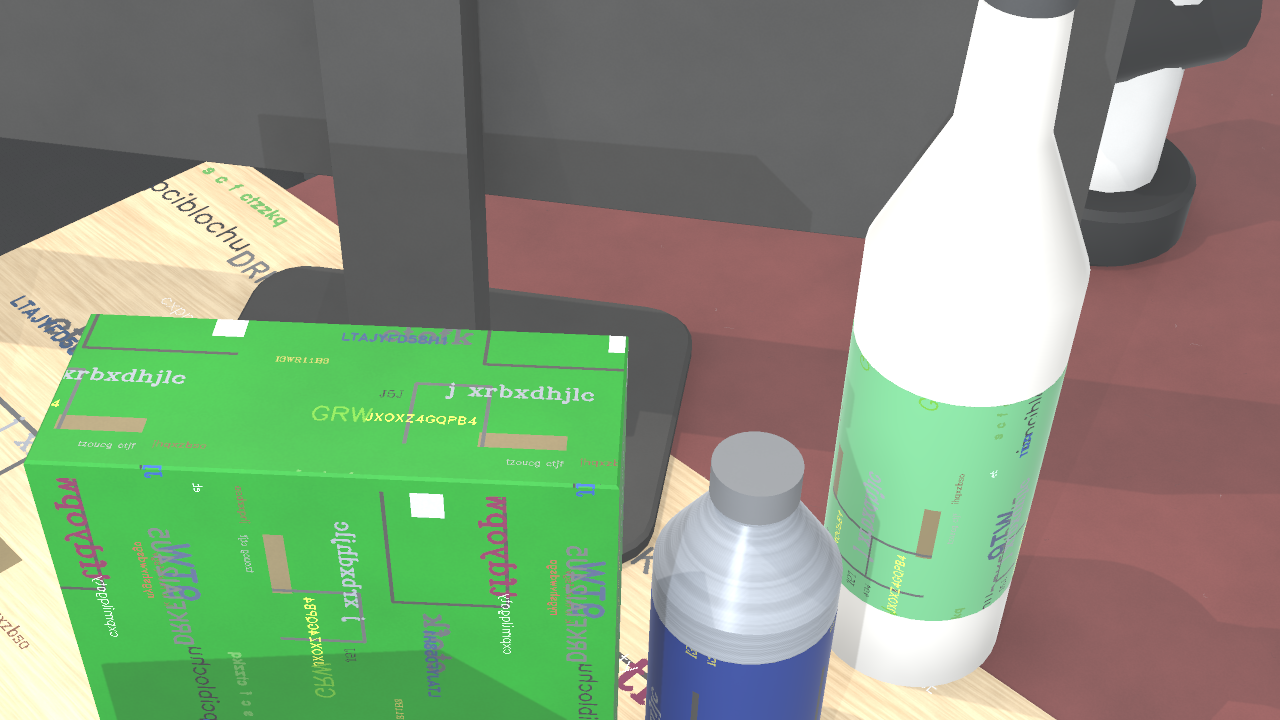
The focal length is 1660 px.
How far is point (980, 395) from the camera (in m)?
0.555
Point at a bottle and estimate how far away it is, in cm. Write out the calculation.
Pixel: (743, 594)
Endpoints: (652, 573), (840, 582)
Span in the image = sqrt((840 - 652)^2 + (582 - 573)^2) = 188 px
Physical span ≈ 6.3 cm
Distance = focal length * physical span / span in the image = 1660 * 6.3 / 188 = 55.6 cm
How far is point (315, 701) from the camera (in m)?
0.510
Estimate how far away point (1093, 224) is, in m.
0.851
